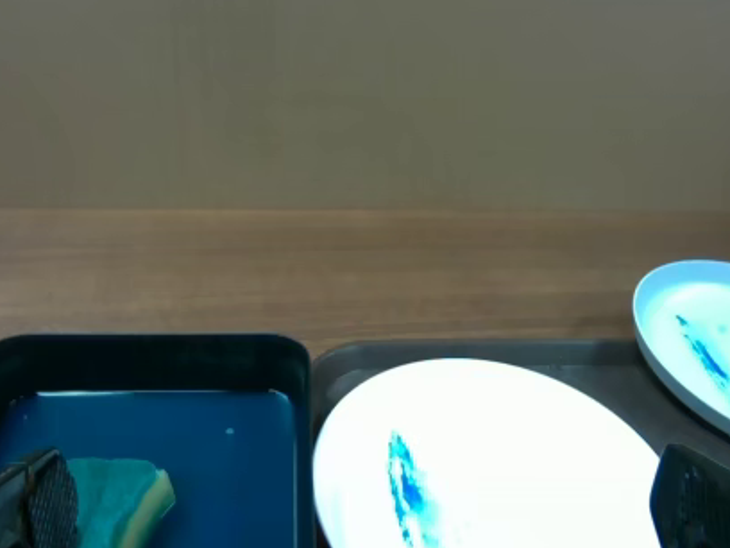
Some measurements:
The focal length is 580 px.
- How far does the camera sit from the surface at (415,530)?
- ~28.2 cm
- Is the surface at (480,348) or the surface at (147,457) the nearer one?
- The surface at (147,457)
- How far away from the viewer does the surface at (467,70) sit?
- ~56.6 cm
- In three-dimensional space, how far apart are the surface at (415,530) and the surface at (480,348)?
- ~15.1 cm
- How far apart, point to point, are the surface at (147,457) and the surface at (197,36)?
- ~37.4 cm
